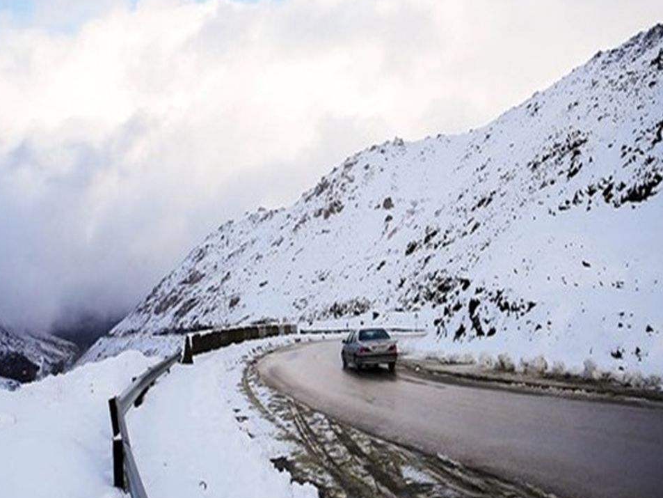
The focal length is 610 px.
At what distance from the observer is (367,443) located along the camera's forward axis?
9241 millimetres

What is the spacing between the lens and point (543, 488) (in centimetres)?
657

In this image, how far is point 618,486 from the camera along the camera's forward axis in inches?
255

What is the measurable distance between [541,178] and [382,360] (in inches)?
2127

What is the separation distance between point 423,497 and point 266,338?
142 feet

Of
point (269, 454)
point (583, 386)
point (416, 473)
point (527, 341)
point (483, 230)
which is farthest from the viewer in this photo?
point (483, 230)

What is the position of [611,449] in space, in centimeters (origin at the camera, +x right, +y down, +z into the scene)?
(360, 258, 804)

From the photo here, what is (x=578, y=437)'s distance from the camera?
8850 mm

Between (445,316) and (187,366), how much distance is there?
1218cm

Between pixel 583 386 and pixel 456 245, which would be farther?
pixel 456 245

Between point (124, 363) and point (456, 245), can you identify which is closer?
point (124, 363)

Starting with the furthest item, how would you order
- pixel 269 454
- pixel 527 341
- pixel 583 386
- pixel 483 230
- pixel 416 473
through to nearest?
pixel 483 230, pixel 527 341, pixel 583 386, pixel 269 454, pixel 416 473

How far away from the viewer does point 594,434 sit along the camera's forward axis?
899 cm

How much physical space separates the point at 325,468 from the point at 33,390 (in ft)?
24.9

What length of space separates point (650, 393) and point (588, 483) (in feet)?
22.2

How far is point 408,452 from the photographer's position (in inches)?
336

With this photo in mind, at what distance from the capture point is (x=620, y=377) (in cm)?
1414

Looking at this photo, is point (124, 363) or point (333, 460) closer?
point (333, 460)

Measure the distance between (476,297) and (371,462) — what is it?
60.2 ft

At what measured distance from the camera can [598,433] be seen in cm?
901

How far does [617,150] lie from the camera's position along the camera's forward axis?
36.1 meters

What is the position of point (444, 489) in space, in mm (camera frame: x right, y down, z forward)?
(1230, 2638, 6746)

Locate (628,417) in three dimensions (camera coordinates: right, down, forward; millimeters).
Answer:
(4737, 2692, 9991)
